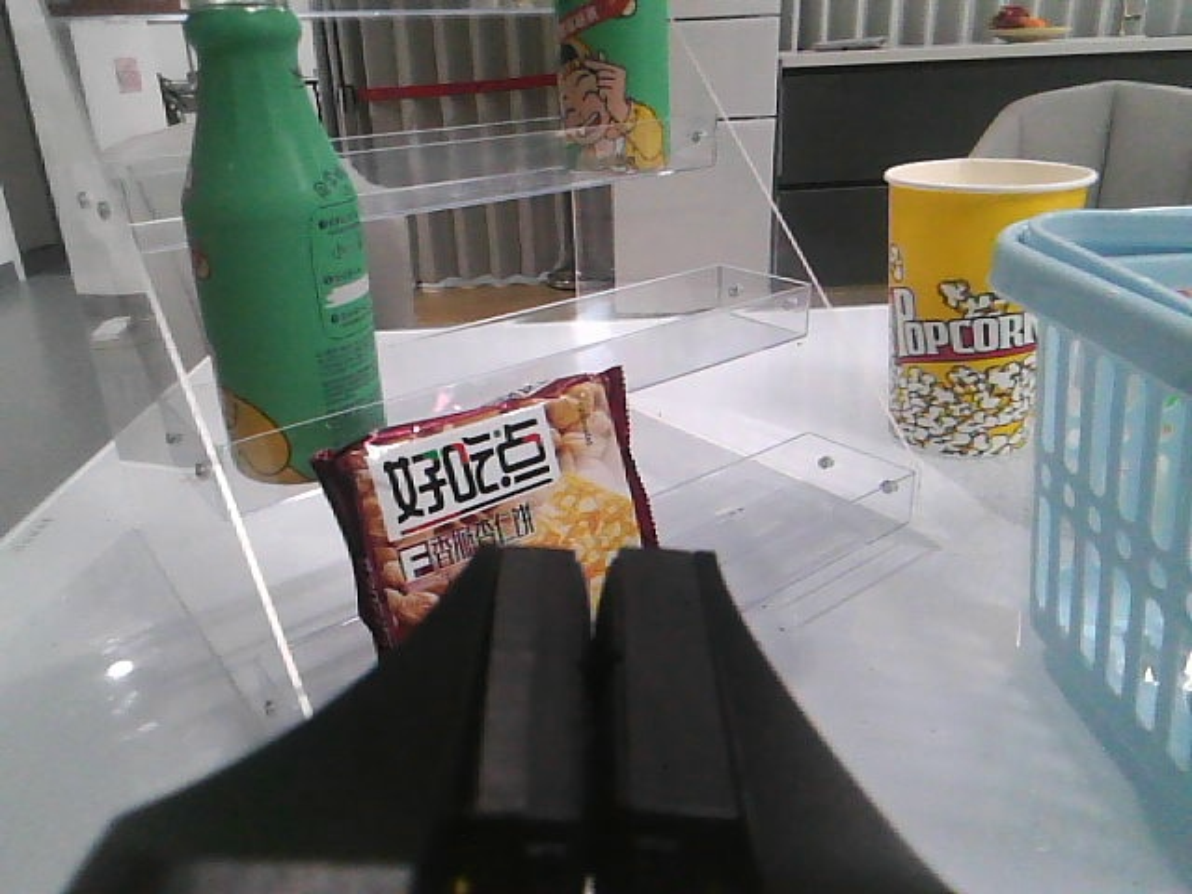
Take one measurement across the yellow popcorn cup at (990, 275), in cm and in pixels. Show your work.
True size: about 19.5 cm
Edge pixels: (990, 159), (990, 455)
Size in pixels = 455 - 159 = 296 px
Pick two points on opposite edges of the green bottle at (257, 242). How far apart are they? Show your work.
True size: about 6.4 cm
Edge pixels: (191, 254), (361, 224)
Size in pixels = sqrt((361 - 191)^2 + (254 - 224)^2) = 173 px
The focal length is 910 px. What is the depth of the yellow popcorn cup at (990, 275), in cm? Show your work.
Distance from the camera = focal length * true size / size in pixels = 910 * 19.5 / 296 = 59.9 cm
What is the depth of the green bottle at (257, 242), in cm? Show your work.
Distance from the camera = focal length * true size / size in pixels = 910 * 6.4 / 173 = 33.7 cm
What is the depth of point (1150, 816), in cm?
32.2
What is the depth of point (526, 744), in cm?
7.9
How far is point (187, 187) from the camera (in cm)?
34.5
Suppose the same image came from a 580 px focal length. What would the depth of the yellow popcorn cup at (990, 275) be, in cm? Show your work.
Distance from the camera = focal length * true size / size in pixels = 580 * 19.5 / 296 = 38.2 cm
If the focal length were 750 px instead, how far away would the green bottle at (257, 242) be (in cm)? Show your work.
Distance from the camera = focal length * true size / size in pixels = 750 * 6.4 / 173 = 27.7 cm
